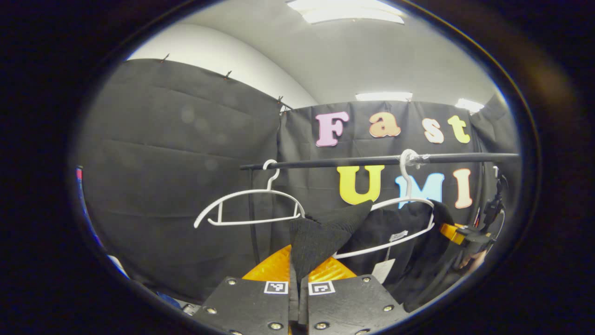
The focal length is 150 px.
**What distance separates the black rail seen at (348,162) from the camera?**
Roughly 29.4 centimeters.

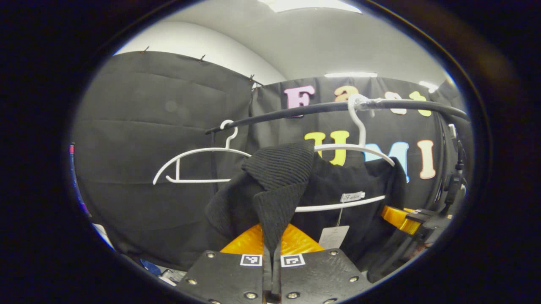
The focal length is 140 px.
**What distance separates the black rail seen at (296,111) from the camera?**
Roughly 25.1 centimeters.

